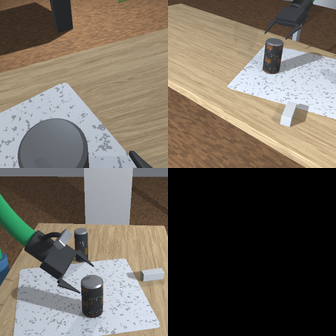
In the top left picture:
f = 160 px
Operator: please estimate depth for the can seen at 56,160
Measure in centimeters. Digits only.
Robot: 12.6
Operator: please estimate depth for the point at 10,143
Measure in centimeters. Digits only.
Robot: 26.4
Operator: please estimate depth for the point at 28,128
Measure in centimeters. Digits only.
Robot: 28.4
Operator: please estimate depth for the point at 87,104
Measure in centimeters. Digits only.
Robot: 31.9
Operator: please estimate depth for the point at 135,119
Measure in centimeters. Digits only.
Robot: 29.2
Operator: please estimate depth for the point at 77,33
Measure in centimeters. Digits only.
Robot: 223.1
